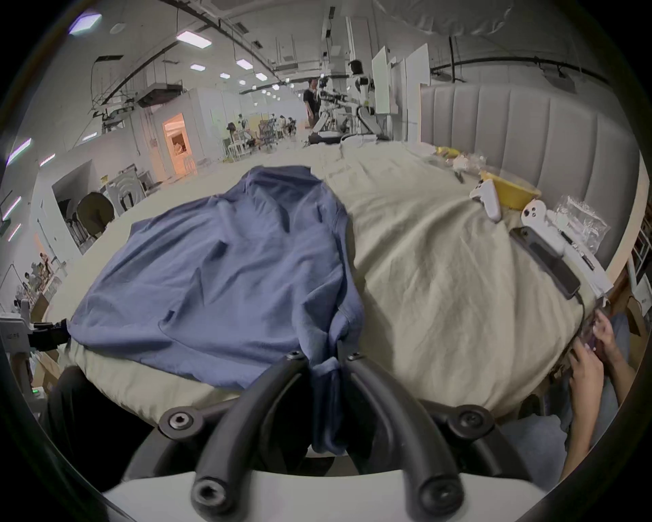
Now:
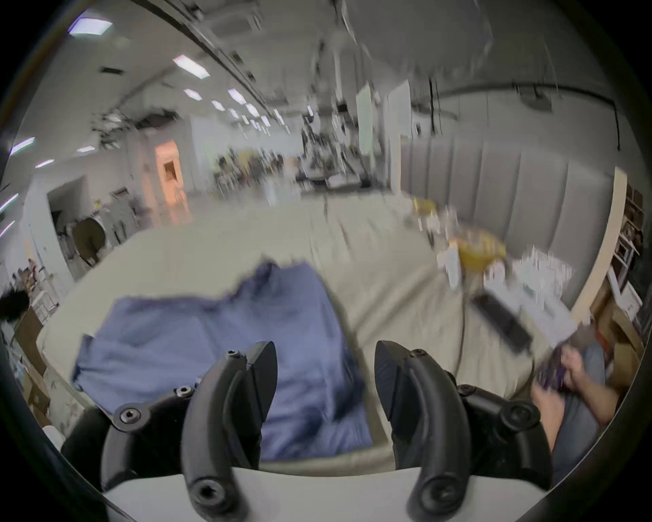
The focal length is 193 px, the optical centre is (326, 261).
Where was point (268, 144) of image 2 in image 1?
[279, 109]
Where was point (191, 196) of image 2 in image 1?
[201, 164]
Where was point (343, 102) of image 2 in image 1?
[357, 60]
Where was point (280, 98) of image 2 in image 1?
[290, 63]
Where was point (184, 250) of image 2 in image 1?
[188, 195]
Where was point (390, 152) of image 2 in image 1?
[408, 112]
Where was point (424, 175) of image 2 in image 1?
[447, 123]
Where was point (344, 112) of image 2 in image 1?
[359, 73]
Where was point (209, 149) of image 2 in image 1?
[218, 118]
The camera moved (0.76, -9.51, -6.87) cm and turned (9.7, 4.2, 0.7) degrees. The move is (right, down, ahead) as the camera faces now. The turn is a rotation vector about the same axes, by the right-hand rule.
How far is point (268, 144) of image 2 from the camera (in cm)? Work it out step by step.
In image 1: (279, 109)
Lens distortion: too large to triangulate
Depth ≈ 599.5 cm
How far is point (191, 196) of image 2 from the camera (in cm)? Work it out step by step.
In image 1: (201, 164)
Lens distortion: too large to triangulate
Depth ≈ 557.9 cm
